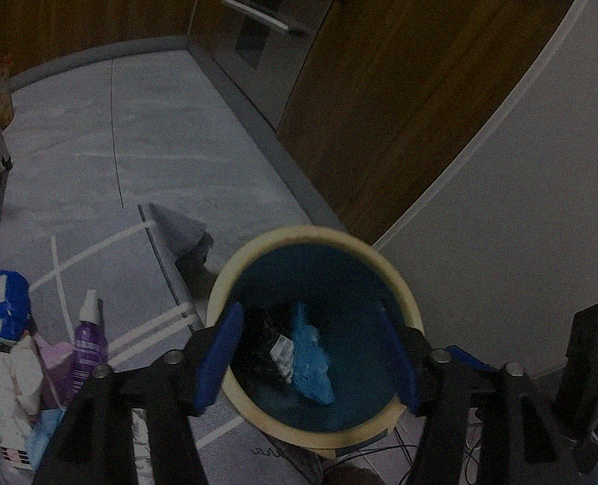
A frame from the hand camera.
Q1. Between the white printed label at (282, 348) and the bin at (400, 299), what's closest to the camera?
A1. bin

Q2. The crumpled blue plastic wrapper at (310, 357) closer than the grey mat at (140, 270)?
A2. nope

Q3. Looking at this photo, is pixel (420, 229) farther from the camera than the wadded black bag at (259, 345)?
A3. nope

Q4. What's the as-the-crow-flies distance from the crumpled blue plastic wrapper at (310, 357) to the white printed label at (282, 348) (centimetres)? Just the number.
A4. 5.5

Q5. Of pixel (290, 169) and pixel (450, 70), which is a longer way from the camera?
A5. pixel (290, 169)

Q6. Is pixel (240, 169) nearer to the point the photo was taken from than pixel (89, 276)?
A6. nope

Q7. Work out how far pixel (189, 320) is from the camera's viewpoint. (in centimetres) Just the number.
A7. 24.7

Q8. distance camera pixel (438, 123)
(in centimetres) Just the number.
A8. 33.7

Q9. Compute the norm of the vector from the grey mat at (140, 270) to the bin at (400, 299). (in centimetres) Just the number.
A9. 32.3

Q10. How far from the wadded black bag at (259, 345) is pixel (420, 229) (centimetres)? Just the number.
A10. 30.1

